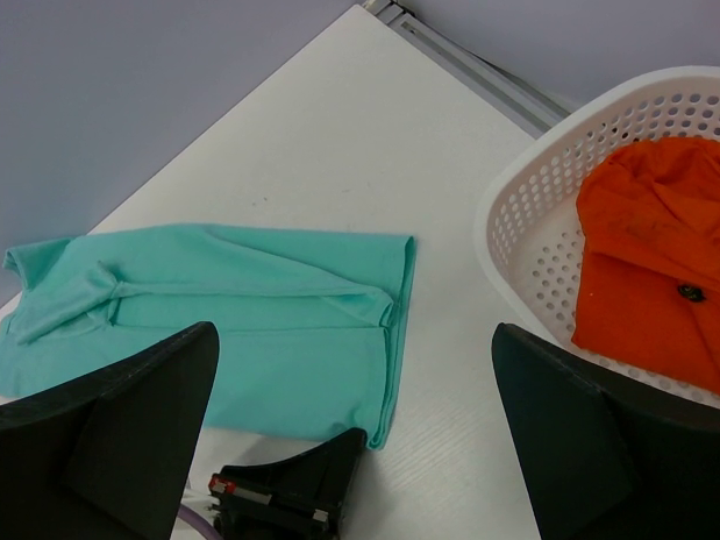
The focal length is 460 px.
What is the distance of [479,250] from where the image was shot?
0.336m

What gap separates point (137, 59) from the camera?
1.721ft

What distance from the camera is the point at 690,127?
0.351m

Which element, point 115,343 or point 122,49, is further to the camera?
point 115,343

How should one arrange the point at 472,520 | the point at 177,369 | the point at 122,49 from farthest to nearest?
the point at 122,49 → the point at 472,520 → the point at 177,369

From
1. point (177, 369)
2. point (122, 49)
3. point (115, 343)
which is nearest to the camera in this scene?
point (177, 369)

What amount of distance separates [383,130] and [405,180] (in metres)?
0.076

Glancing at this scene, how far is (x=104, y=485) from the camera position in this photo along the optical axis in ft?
0.276

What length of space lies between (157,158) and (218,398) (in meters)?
0.355

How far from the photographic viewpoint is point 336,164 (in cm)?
53.0

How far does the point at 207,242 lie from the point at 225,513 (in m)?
0.324

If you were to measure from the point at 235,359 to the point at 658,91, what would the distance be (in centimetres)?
44.4

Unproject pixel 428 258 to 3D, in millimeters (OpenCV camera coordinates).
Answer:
(67, -11, 447)

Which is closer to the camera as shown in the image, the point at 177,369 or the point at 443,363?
the point at 177,369

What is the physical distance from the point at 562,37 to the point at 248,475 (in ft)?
1.563

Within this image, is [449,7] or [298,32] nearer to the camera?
[449,7]

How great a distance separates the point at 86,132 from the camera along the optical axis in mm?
552

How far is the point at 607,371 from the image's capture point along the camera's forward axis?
9.8cm

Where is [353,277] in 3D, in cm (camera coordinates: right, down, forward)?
(-0.7, 0.8, 47.0)

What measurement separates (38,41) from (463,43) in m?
0.473

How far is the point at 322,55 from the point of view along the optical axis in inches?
23.90

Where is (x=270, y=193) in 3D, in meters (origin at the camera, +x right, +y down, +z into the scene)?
(-0.108, -0.092, 0.551)

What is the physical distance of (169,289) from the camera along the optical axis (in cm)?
55.0
